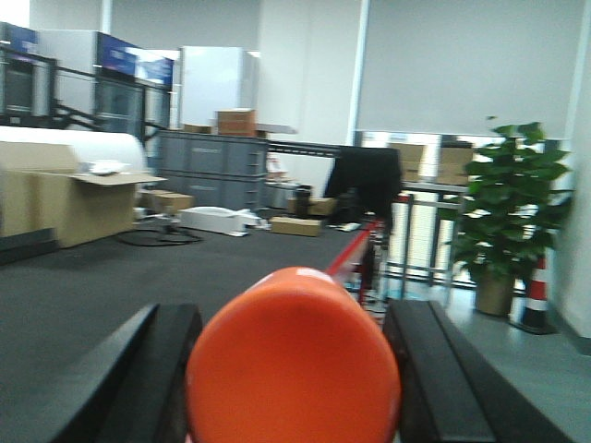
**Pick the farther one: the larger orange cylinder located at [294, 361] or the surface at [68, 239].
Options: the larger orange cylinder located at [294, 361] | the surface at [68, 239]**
the surface at [68, 239]

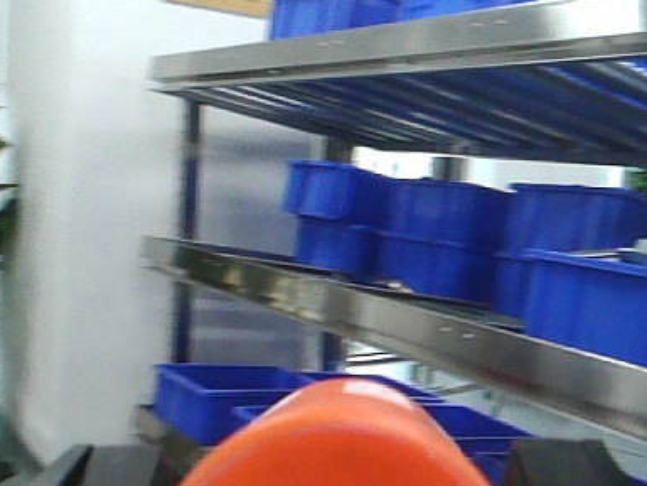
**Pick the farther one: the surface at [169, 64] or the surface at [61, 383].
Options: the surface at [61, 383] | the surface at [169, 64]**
the surface at [61, 383]

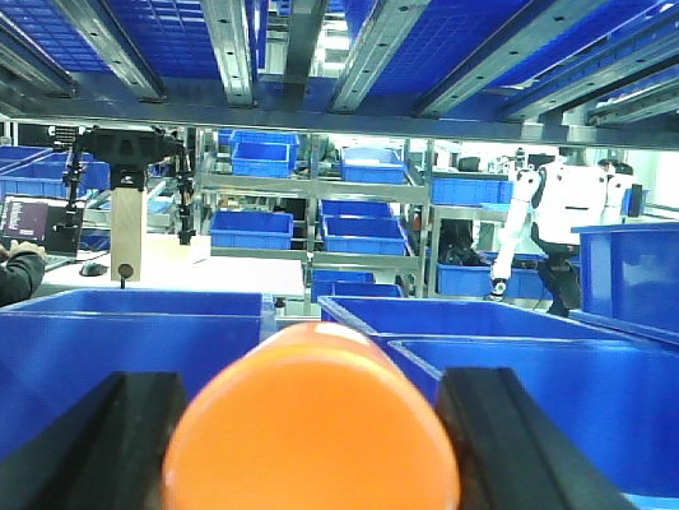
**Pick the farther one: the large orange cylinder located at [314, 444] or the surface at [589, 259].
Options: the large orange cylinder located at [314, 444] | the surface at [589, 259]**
the surface at [589, 259]

